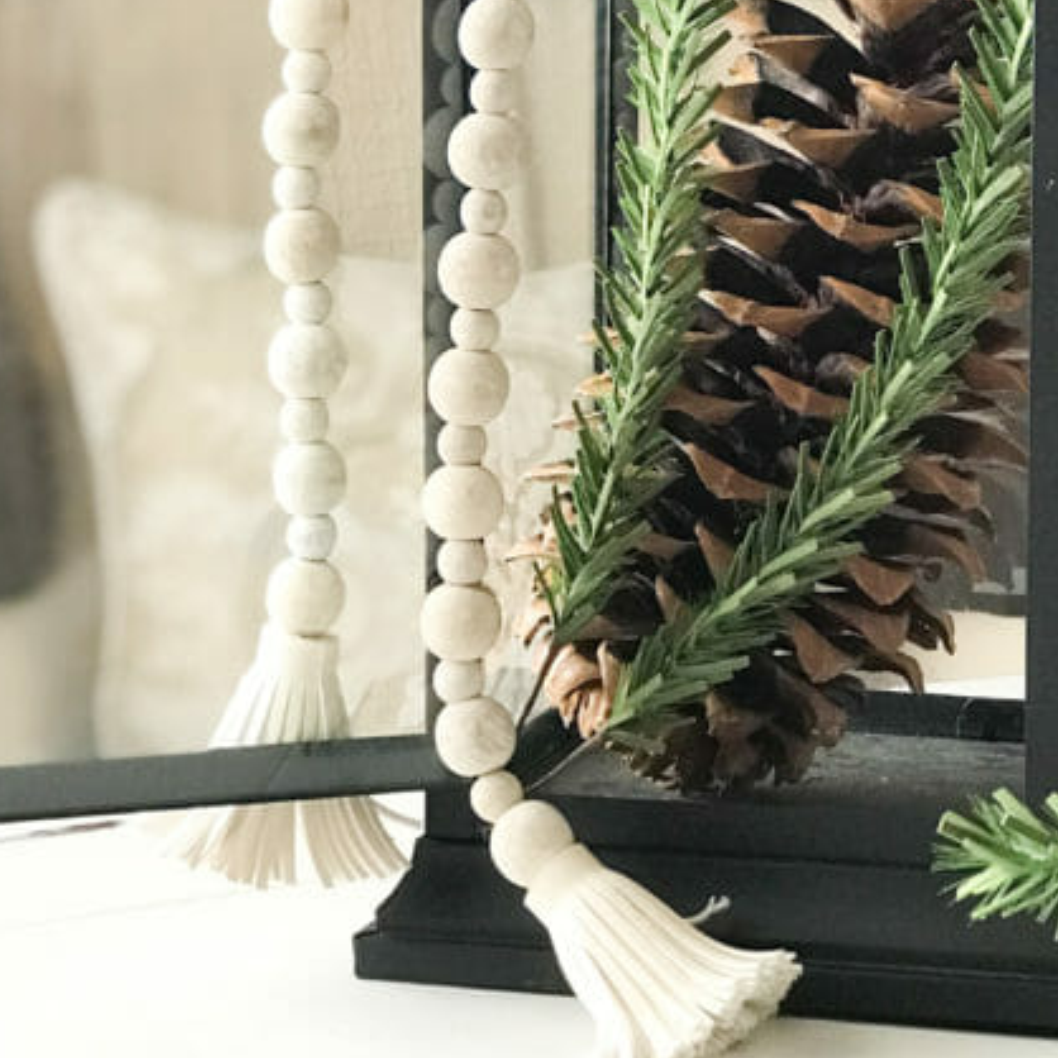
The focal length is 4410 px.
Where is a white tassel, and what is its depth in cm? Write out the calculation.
Location: (649, 970)
Endpoints: (530, 884), (745, 1036)
Apparent span = sqrt((745 - 530)**2 + (1036 - 884)**2) = 263 px
Actual span ~ 6.1 cm
Distance from the camera = focal length * actual span / apparent span = 4410 * 6.1 / 263 = 102.3 cm
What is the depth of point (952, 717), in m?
1.114
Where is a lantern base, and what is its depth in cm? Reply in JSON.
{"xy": [780, 904], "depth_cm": 104.4}
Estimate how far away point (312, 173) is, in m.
1.055
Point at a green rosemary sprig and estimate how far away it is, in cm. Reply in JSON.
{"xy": [644, 221], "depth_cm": 105.9}
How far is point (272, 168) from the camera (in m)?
1.068
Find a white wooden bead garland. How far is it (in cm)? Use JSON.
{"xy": [494, 39], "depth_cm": 105.0}
